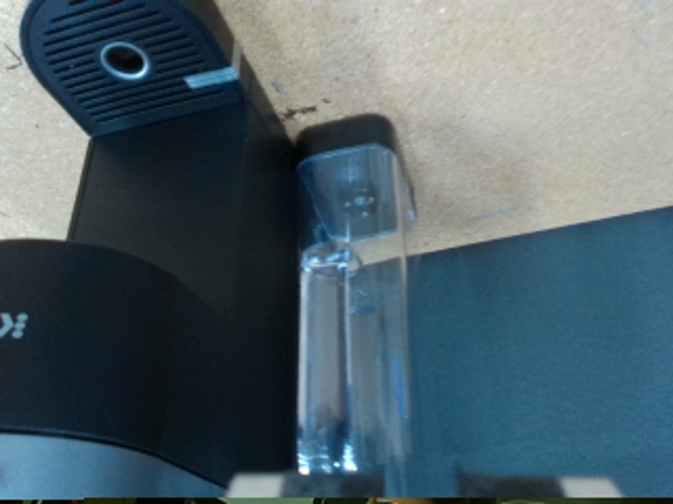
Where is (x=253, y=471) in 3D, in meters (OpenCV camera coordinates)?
(-0.047, 0.110, 0.322)

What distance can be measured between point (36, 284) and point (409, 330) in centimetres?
21.4

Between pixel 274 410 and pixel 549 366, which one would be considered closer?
pixel 274 410

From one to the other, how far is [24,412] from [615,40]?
1.322 feet

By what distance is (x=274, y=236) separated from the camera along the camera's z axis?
1.357ft

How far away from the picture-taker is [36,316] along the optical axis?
24.0 centimetres

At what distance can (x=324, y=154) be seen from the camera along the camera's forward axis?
0.468 meters

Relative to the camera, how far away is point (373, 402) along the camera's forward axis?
353 millimetres

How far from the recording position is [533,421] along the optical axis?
0.543 m

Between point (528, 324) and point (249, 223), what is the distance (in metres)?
0.311

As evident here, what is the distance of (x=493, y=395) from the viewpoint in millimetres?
562

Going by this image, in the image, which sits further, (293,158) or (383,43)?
(293,158)

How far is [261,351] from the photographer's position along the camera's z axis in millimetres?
359

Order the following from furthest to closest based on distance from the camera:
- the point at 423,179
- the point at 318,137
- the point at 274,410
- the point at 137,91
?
the point at 423,179 > the point at 318,137 > the point at 137,91 > the point at 274,410

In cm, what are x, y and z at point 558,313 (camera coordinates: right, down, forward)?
(18.9, 5.7, 57.8)

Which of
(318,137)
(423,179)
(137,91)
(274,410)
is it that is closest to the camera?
(274,410)

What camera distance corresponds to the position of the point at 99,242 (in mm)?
390

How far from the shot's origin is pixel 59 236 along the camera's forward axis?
600 millimetres

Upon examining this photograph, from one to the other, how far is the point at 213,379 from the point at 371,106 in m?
0.250

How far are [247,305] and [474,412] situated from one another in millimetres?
287

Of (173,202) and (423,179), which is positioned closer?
(173,202)

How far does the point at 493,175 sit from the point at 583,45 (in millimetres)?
139

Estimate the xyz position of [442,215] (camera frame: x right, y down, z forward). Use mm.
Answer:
(87, -33, 590)
